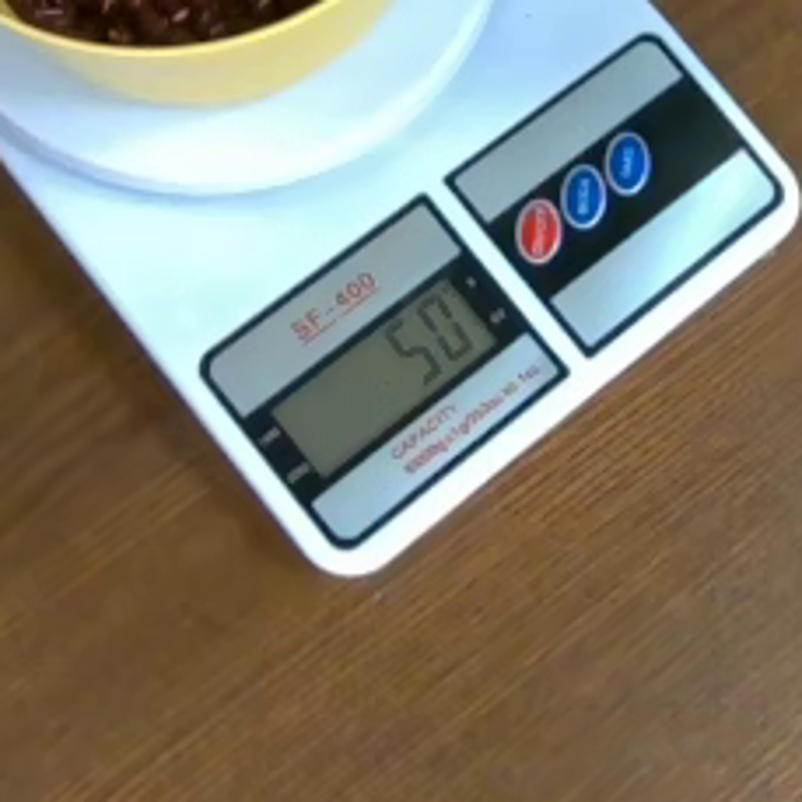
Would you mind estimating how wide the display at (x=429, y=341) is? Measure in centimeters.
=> Approximately 2.0cm.
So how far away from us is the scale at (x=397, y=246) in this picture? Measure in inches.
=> Approximately 10.7in.
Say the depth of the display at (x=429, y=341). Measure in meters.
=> Approximately 0.270m.
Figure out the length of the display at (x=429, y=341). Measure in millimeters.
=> Approximately 52mm.
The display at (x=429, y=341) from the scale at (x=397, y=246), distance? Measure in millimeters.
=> Approximately 24mm.
